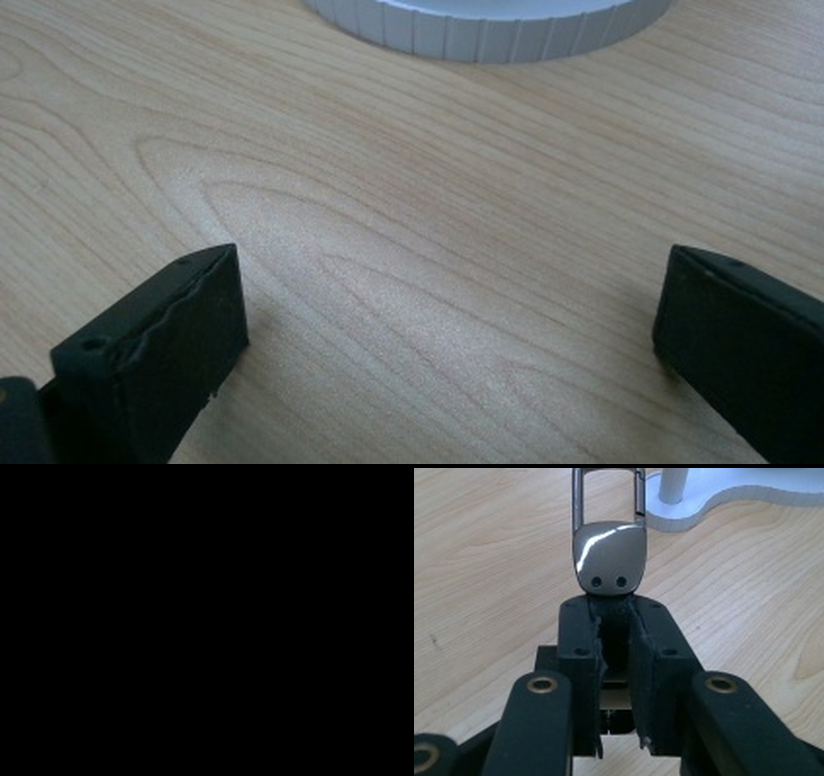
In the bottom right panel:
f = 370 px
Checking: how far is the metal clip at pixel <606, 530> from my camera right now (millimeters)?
approx. 109 millimeters
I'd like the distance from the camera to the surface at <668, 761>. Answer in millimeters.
approx. 227 millimeters
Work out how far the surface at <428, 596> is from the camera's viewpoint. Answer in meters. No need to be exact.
approx. 0.27 meters
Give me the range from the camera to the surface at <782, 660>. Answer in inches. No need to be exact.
approx. 10 inches
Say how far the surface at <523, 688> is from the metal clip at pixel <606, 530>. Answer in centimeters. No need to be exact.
approx. 6 centimeters
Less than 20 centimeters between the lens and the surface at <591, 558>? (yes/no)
yes
